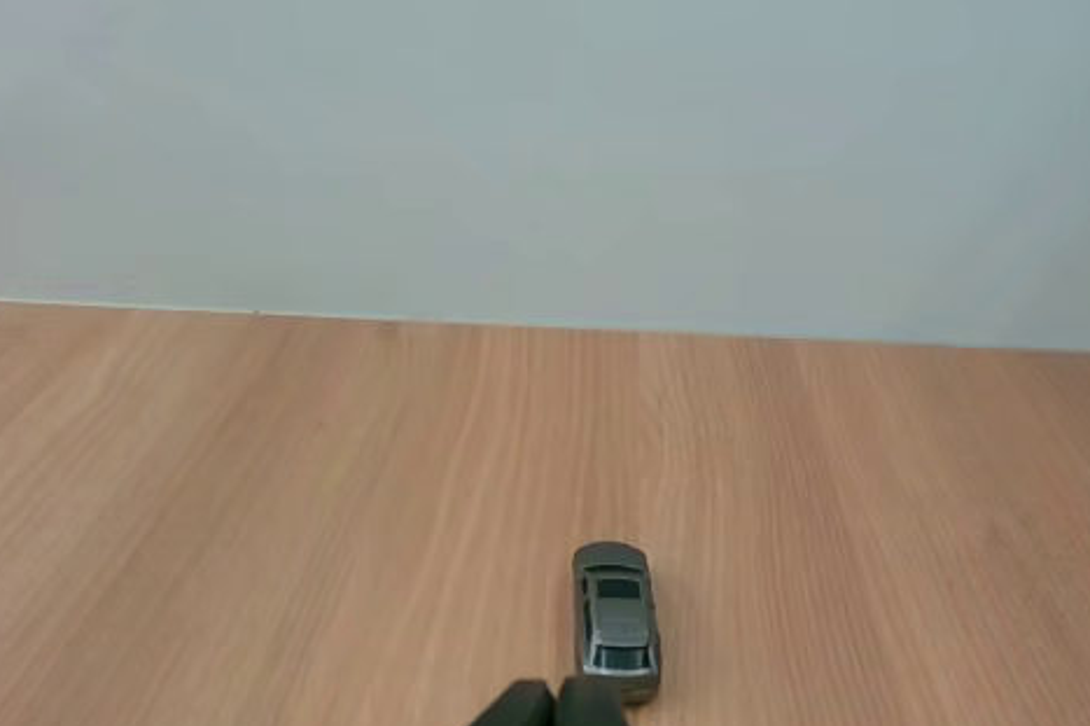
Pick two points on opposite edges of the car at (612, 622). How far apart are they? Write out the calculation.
Real span: about 2.5 cm
Opposite edges: (574, 623), (653, 621)
Span in pixels = sqrt((653 - 574)^2 + (623 - 621)^2) = 79 px
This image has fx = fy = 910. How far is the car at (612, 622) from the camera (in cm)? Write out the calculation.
Depth = focal length * real span / span in pixels = 910 * 2.5 / 79 = 28.8 cm
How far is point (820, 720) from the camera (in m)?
0.282
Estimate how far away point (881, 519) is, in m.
0.368
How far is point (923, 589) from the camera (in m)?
0.335
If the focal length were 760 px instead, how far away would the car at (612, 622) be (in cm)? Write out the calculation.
Depth = focal length * real span / span in pixels = 760 * 2.5 / 79 = 24.1 cm
